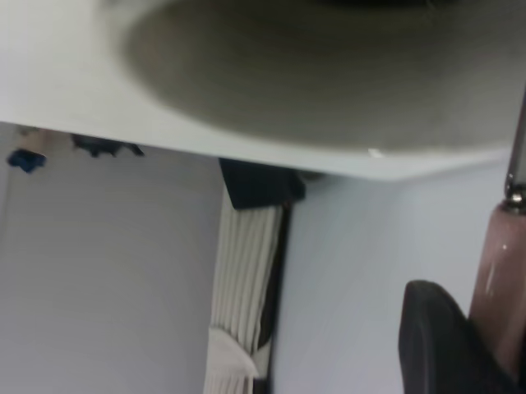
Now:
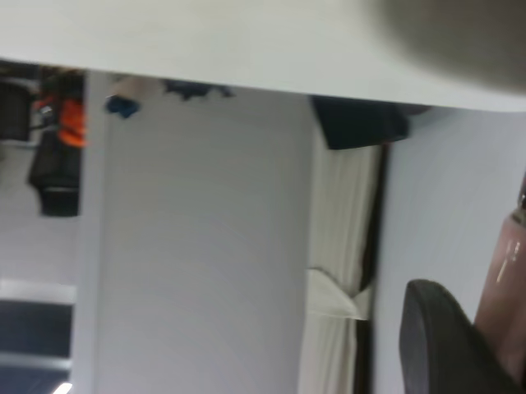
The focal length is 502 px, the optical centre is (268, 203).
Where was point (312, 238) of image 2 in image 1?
[216, 296]
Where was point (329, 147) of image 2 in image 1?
[233, 205]
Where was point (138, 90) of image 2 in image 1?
[45, 145]
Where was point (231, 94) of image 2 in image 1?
[141, 153]
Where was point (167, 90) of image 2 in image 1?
[75, 146]
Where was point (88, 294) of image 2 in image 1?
out of view
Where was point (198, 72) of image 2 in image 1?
[99, 127]
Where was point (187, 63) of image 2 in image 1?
[88, 118]
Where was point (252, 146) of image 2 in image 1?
[161, 204]
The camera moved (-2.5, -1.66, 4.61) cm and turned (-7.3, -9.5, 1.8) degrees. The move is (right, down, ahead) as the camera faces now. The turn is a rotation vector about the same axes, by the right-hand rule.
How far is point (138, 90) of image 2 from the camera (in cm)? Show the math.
Match in image 1: (45, 145)
Lens distortion: small
With the camera's turn undone = (45, 145) rotated by (7.3, 9.5, -1.8) degrees = (132, 90)
Parallax in x = 132 - 138 = -6 px, too small to triangulate
Depth ≈ 142.7 cm
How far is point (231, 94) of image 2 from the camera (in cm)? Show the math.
Match in image 1: (141, 153)
Lens distortion: small
With the camera's turn undone = (141, 153) rotated by (7.3, 9.5, -1.8) degrees = (223, 92)
Parallax in x = 223 - 231 = -8 px, too small to triangulate
Depth ≈ 146.1 cm
